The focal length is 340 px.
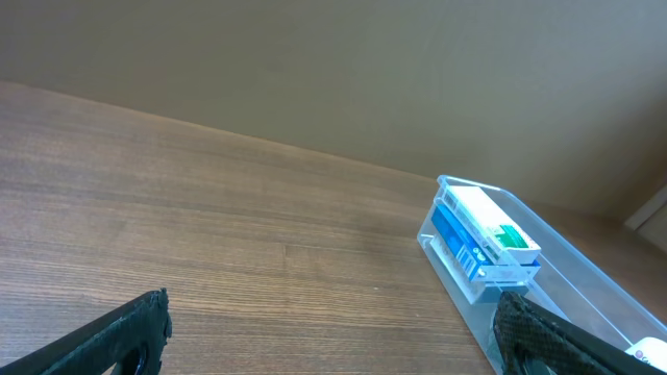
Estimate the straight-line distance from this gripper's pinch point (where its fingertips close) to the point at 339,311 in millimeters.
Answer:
247

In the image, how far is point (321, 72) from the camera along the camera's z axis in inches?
22.06

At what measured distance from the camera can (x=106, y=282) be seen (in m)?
0.273

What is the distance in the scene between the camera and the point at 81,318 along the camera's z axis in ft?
0.796

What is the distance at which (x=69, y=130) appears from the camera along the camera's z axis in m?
0.439

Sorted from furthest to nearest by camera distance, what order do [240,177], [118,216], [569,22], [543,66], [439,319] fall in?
[543,66], [569,22], [240,177], [439,319], [118,216]

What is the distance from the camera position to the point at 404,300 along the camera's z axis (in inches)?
14.61

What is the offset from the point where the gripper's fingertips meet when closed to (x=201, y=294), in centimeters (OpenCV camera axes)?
(-11.5, 5.8, 19.8)

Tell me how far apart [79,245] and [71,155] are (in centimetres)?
16.1

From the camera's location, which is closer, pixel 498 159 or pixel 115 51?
pixel 115 51

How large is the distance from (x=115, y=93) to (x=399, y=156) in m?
0.505

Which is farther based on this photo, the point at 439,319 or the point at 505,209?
the point at 505,209

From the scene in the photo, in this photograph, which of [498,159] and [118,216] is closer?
[118,216]

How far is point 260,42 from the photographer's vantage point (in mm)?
521

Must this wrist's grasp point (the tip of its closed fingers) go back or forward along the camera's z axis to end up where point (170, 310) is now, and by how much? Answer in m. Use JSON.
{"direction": "forward", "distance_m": 0.175}

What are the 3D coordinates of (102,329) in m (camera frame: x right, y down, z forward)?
(-0.048, 0.029, 0.069)

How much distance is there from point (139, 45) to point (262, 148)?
0.235 metres

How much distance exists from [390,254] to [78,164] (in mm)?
388

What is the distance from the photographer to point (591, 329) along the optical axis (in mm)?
358

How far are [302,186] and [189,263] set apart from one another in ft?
0.739

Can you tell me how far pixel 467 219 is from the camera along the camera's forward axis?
39.1 centimetres

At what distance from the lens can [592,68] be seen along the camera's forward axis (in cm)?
62.7

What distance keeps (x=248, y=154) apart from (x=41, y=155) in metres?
0.254

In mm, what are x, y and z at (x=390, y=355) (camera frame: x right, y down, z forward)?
(50, 151, 303)

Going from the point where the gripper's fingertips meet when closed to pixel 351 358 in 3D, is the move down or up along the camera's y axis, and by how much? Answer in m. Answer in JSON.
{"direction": "down", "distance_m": 0.112}

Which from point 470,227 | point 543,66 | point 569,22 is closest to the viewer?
point 470,227

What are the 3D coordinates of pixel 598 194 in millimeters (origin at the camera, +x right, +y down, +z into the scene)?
(649, 14, 823)
